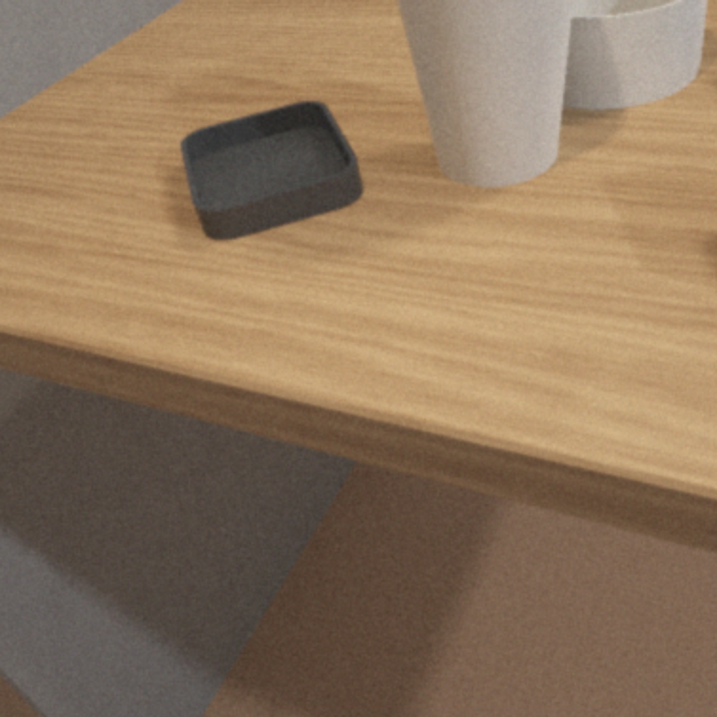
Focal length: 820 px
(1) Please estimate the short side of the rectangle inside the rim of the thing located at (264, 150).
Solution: 72 millimeters
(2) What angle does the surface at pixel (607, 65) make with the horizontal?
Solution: 89 deg
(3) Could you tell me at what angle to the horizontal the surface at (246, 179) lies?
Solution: 0 deg
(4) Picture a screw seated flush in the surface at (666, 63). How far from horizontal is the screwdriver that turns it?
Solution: 1 deg
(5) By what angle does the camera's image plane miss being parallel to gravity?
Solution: 41 deg
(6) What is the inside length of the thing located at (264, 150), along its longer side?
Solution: 85 millimeters
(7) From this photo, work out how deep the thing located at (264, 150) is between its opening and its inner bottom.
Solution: 13 millimeters
